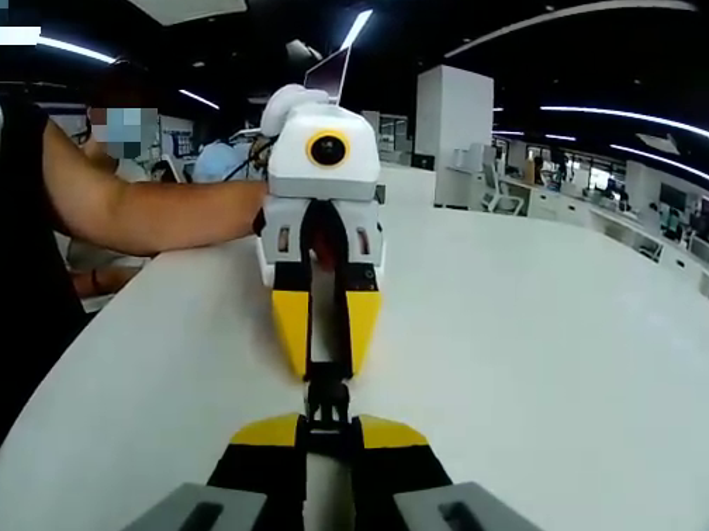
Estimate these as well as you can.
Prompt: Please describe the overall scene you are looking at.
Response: A white and yellow gripper with a round camera lens faces you over a large white table, with its jaws meeting yours. Someone in dark clothing reaches an arm in from the left toward that gripper. Behind them is an office with desks, chairs, a white pillar and bright strip lights on a dark ceiling.

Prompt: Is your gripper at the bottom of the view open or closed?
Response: Mostly closed

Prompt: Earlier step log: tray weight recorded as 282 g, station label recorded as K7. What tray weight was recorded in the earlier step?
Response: The recorded tray weight was 282 g.

Prompt: Please report the distance between the lens and the buckle at column 328, row 396.
Response: Its depth is about 14 cm.

Prompt: Work out how far the buckle at column 328, row 396 is from point column 419, row 181.
Response: Estimated: 212 cm.

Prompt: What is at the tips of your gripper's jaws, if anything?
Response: A small black piece that looks like a buckle or connector is at the jaw tips, between your gripper and the one facing it.

